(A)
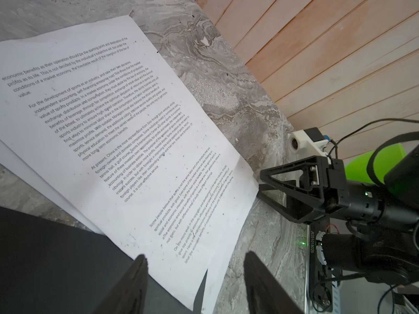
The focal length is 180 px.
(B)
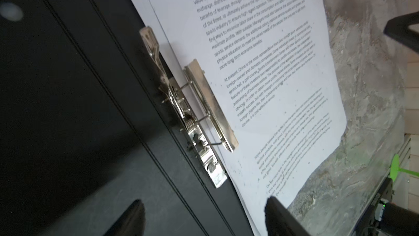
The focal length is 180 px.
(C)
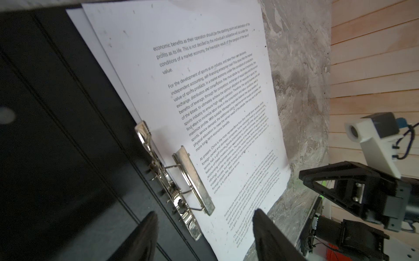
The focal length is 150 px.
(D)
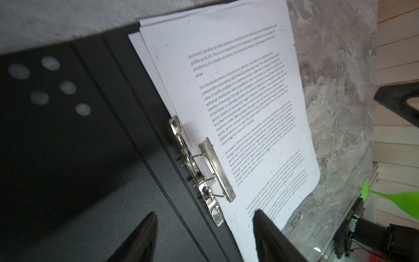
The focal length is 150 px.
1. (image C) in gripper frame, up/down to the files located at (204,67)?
up by 7.7cm
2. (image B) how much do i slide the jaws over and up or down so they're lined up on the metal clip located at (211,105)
right by 0.7cm / up by 2.6cm
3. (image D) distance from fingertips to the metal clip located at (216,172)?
4.9cm
